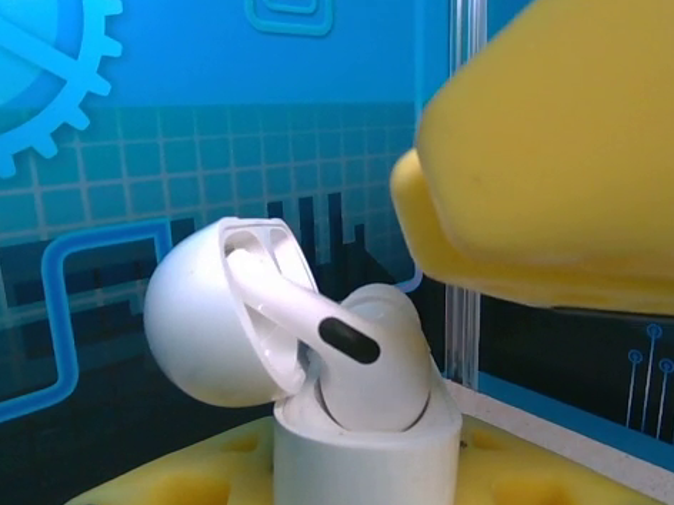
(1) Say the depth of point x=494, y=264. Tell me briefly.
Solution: About 2.0 inches from the camera.
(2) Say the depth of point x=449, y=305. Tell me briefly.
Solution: About 33.3 inches from the camera.
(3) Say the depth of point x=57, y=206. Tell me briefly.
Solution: About 19.2 inches from the camera.
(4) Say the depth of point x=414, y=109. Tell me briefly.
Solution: About 29.2 inches from the camera.
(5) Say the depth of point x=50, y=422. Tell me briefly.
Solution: About 20.1 inches from the camera.
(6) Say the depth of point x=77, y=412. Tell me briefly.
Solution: About 20.7 inches from the camera.
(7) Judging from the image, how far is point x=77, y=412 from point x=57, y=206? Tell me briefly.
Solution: That's roughly 7.6 inches.
